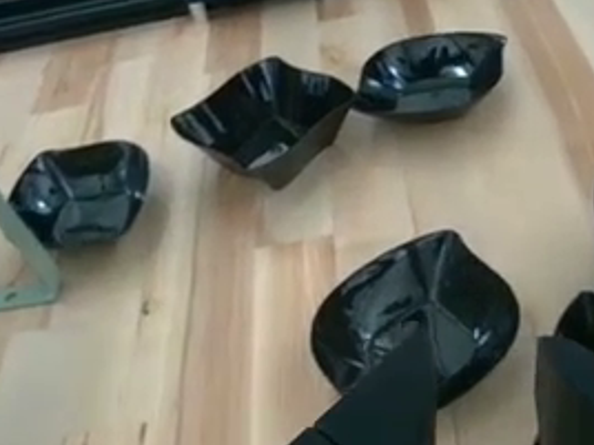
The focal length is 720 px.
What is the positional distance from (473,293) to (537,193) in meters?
0.097

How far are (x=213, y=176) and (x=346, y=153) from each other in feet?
0.277

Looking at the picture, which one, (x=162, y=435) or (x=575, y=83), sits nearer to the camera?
(x=162, y=435)

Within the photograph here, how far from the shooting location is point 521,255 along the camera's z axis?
1.149ft

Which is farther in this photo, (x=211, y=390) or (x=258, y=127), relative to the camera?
(x=258, y=127)

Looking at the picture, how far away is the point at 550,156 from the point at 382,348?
167mm

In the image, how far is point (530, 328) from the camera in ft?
1.038

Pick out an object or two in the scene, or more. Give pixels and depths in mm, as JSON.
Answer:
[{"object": "leaf plate", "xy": [422, 313], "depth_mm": 318}]

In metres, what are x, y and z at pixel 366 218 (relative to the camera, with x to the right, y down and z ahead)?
(0.040, -0.002, 0.399)

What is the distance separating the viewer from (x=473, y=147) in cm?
42.0

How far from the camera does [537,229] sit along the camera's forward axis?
0.360 m

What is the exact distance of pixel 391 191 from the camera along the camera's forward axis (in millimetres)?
411

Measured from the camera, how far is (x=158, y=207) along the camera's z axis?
0.455 m

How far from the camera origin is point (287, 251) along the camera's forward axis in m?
0.396

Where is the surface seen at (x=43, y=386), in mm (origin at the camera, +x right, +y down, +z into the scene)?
(-122, 81, 374)

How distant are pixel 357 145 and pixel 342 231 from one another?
76 millimetres

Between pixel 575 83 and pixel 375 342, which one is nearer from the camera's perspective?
pixel 375 342

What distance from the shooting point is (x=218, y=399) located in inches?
13.30
